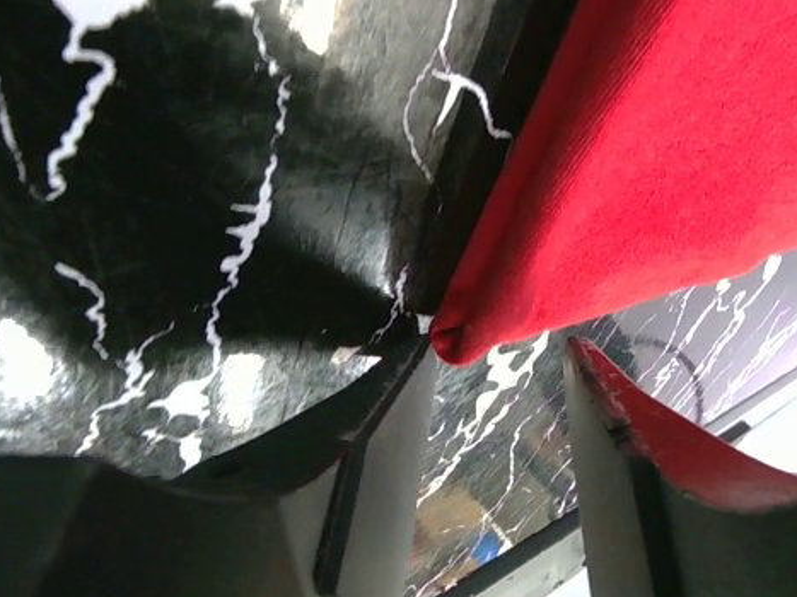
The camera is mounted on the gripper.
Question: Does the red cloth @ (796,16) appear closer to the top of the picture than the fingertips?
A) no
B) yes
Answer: B

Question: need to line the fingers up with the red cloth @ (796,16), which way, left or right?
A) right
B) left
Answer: A

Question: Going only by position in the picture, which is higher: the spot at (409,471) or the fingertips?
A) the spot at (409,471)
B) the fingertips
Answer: B

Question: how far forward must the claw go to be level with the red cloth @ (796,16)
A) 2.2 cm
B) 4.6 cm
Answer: B

